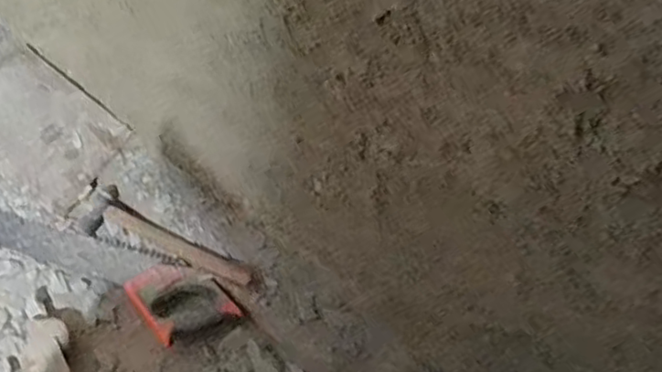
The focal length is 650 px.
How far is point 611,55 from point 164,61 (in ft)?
1.909

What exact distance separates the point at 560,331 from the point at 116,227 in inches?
25.55

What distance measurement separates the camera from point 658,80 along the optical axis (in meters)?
0.448

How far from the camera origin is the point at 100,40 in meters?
0.942

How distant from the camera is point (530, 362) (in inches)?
29.25

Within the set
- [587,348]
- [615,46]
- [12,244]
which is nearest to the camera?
[615,46]

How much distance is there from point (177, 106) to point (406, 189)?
1.263ft

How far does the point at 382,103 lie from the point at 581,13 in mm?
217

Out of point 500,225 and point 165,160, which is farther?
point 165,160

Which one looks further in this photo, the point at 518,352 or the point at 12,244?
the point at 12,244

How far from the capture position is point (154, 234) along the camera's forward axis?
993 mm

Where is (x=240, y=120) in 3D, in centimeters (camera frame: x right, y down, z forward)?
(-11.9, -8.5, 82.7)

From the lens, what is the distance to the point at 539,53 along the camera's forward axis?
49.1cm

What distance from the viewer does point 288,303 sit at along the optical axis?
938 millimetres

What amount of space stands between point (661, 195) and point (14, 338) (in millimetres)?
811

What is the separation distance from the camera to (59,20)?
38.96 inches

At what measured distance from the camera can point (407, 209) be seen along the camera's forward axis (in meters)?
0.714

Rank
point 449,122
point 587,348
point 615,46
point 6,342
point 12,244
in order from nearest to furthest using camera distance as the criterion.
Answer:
point 615,46, point 449,122, point 587,348, point 6,342, point 12,244

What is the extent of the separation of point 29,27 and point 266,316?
655mm

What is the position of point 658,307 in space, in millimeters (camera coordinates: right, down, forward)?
(260, 95, 579)

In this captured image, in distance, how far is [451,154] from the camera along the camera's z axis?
2.023ft

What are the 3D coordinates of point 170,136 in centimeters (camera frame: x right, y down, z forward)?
(-25.1, -7.7, 98.5)

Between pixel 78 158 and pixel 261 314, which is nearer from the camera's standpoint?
pixel 261 314
